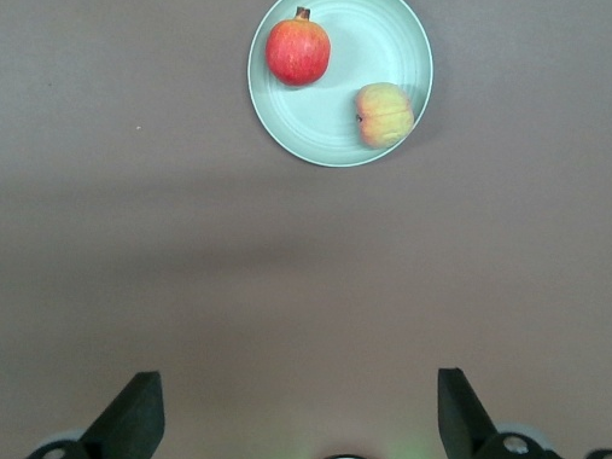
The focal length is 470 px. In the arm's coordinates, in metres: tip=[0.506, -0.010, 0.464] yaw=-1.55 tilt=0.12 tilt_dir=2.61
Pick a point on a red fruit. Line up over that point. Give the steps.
Red fruit: pixel (297, 51)
Going straight down, the gripper lands at: (341, 177)
Gap right in the image ≈ -0.043 m
Gap up in the image ≈ 0.149 m
Image right, in the arm's axes = (cos(yaw), sin(yaw)) = (cos(-1.55), sin(-1.55)) = (0.021, -1.000)
Image up, in the arm's axes = (-sin(yaw), cos(yaw)) = (1.000, 0.021)
Move = gap right * image right + gap up * image up = -0.043 * (0.021, -1.000) + 0.149 * (1.000, 0.021) = (0.148, 0.046) m
Goal = tip + move = (0.506, -0.010) + (0.148, 0.046) = (0.654, 0.036) m
Length of the move = sqrt(0.148^2 + 0.046^2) = 0.155 m
Lined up before the move (within 0.02 m)? 0.155 >= 0.02, so no
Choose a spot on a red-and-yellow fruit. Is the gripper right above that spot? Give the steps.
Red-and-yellow fruit: pixel (383, 105)
Going straight down, the gripper lands at: (341, 177)
Gap right in the image ≈ 0.050 m
Gap up in the image ≈ 0.091 m
Image right, in the arm's axes = (cos(yaw), sin(yaw)) = (cos(-1.55), sin(-1.55)) = (0.021, -1.000)
Image up, in the arm's axes = (-sin(yaw), cos(yaw)) = (1.000, 0.021)
Move = gap right * image right + gap up * image up = 0.050 * (0.021, -1.000) + 0.091 * (1.000, 0.021) = (0.092, -0.048) m
Goal = tip + move = (0.506, -0.010) + (0.092, -0.048) = (0.598, -0.058) m
Length of the move = sqrt(0.092^2 + (-0.048)^2) = 0.104 m
Lined up (within 0.02 m)? 0.104 >= 0.02, so no
